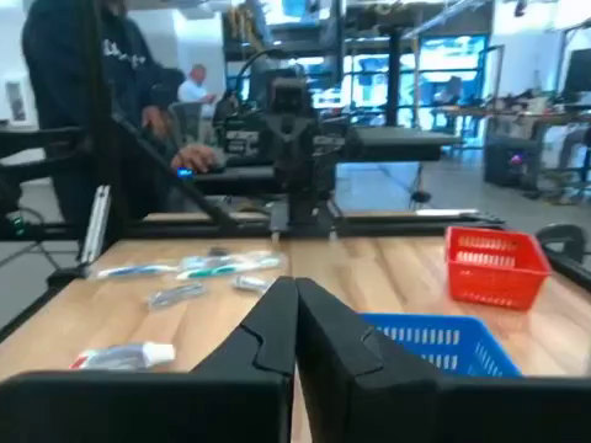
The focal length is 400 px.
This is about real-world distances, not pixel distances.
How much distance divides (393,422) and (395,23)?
59.10 inches

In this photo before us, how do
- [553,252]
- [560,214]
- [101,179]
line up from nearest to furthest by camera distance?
1. [553,252]
2. [101,179]
3. [560,214]

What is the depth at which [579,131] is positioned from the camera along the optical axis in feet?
13.604

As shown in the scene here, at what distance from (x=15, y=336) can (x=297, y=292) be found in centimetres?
48.0

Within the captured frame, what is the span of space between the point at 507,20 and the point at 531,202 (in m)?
1.940

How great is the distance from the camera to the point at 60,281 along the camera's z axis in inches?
22.58

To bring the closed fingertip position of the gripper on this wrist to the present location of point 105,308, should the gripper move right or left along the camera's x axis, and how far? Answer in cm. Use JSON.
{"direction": "left", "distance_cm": 24.8}

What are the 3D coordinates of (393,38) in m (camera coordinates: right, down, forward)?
(0.334, -0.632, 1.413)

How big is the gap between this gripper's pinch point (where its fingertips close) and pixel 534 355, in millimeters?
411

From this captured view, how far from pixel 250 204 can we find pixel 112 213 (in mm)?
345

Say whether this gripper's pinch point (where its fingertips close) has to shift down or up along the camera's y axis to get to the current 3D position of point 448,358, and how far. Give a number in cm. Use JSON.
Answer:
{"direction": "down", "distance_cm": 10.9}

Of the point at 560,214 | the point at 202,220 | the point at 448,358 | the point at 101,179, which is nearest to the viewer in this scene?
the point at 448,358

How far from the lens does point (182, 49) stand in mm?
3523

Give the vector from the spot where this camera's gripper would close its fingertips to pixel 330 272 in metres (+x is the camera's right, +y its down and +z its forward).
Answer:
(0.050, 0.058, 0.503)

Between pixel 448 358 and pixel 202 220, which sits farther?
pixel 202 220

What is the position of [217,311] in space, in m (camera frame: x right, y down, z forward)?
(-0.099, 0.113, 0.493)

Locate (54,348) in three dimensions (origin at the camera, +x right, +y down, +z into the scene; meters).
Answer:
(-0.262, 0.139, 0.412)

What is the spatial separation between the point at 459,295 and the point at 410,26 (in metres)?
1.141

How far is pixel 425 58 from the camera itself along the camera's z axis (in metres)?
4.484

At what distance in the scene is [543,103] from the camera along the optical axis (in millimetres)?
4158

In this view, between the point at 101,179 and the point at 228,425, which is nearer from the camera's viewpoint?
the point at 228,425

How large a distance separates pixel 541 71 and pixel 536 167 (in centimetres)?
99.3

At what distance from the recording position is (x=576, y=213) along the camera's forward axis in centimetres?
384.2

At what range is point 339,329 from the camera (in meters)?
0.075

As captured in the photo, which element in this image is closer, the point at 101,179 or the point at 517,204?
the point at 101,179

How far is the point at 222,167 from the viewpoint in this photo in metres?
1.020

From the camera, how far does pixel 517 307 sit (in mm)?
508
